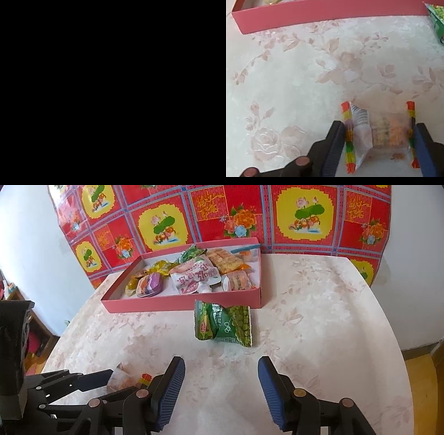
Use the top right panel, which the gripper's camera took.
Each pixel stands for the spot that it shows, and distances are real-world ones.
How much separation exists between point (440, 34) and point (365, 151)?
12.8cm

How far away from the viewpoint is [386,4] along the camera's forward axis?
0.166m

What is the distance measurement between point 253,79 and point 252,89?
1.0 cm

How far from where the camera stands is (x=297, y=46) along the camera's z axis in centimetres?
17.0

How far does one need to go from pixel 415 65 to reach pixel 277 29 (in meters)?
0.146

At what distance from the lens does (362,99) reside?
140mm

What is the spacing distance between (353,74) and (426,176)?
9.9cm

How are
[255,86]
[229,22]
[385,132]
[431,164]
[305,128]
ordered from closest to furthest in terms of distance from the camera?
[431,164] → [385,132] → [305,128] → [255,86] → [229,22]

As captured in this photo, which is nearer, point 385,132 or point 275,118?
point 385,132

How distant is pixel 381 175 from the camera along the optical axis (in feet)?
0.369

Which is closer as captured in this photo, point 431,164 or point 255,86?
point 431,164

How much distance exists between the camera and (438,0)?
0.516 feet

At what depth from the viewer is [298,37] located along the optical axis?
0.175 m

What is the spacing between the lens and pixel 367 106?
0.137 m

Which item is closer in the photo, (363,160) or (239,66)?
(363,160)

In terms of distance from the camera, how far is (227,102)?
148 mm

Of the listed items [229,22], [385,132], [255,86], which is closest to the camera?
[385,132]

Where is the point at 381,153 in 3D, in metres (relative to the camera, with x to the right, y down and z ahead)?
(0.029, 0.043, 0.113)

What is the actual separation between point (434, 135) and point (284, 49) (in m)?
0.153

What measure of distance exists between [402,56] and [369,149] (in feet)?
0.309

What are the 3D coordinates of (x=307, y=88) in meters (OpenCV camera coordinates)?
(-0.022, 0.000, 0.148)

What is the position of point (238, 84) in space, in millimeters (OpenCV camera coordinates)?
(-93, -3, 155)

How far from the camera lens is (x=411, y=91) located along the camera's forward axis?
0.139 meters
